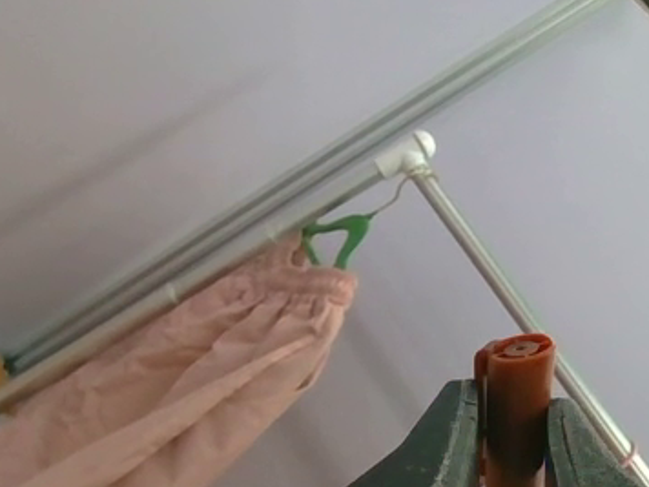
I want to know how far the point at x=513, y=424 is from the camera. 133 mm
Along the viewing direction, how far away is the spot at x=451, y=418? 120 mm
I want to know how far the point at x=513, y=424 is from the spot at x=451, y=418. 19 mm
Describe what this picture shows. A tilted view shows a pale pink garment and a green hanger on a white and metal rack against a plain pale wall, with a reddish-brown cylindrical object between dark gripper fingers in the foreground.
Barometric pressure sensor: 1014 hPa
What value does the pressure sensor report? 1014 hPa
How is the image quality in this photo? The photo is rather soft and dimly lit, with little fine detail.
what depth is the spot at x=133, y=73 at 844 mm
